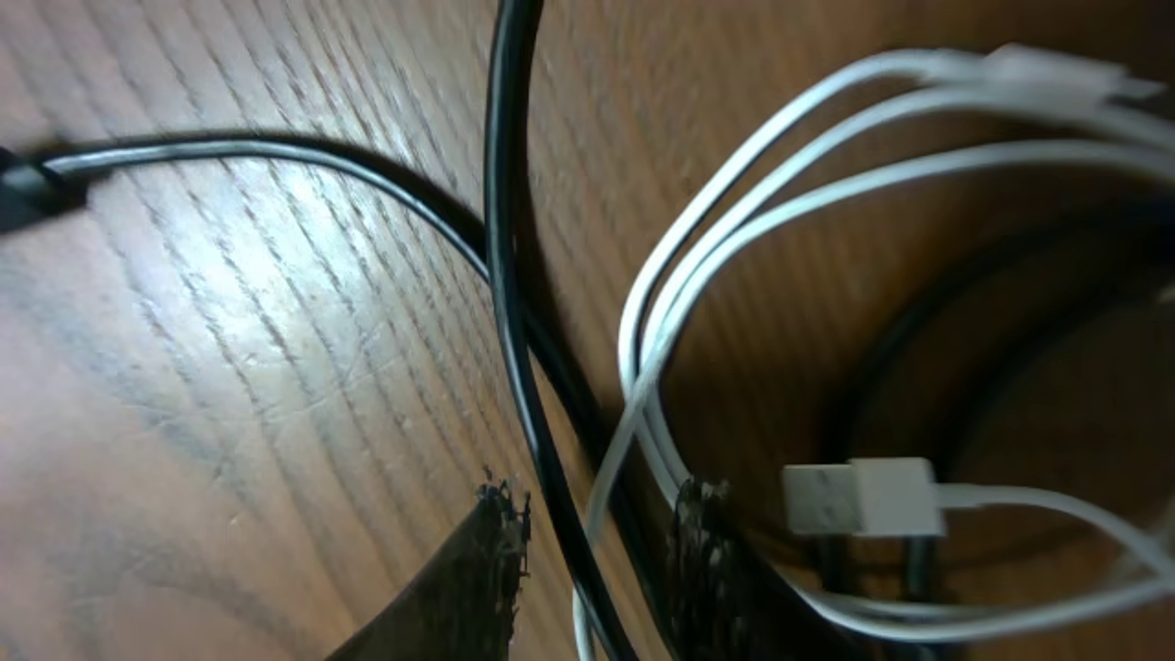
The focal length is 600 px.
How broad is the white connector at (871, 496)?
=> About 0.5 in
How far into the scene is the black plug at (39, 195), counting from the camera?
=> About 4.1 in
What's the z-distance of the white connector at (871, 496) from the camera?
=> About 4.3 in
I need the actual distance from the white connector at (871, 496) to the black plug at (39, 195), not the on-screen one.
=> About 6.2 in
